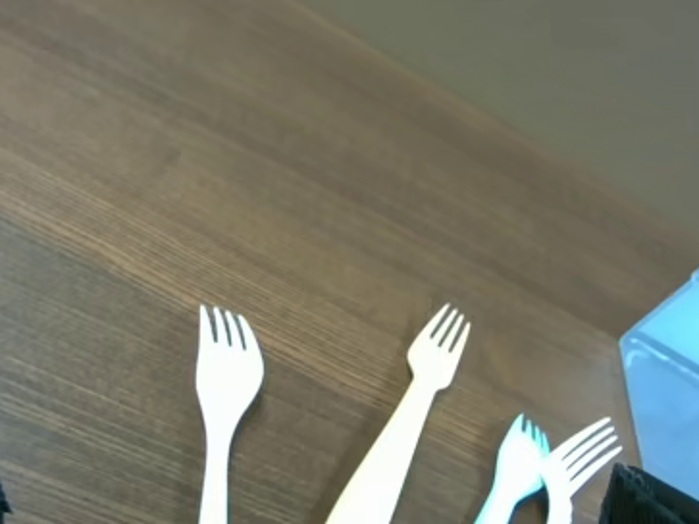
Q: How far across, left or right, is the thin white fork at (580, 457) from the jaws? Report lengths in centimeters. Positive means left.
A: -13.9
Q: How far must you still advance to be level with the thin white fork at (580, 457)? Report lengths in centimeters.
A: 16.9
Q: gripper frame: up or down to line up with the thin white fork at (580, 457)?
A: down
